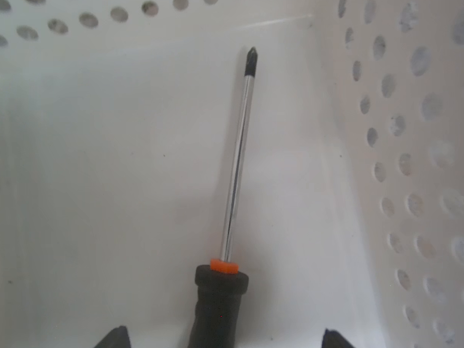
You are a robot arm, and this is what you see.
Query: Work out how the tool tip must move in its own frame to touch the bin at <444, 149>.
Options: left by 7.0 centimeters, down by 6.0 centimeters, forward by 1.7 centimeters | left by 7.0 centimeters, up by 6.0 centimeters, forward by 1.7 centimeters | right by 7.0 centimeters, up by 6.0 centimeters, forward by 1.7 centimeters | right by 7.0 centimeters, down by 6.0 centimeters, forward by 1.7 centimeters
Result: right by 7.0 centimeters, up by 6.0 centimeters, forward by 1.7 centimeters
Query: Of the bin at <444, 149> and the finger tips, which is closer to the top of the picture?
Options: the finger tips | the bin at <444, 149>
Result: the bin at <444, 149>
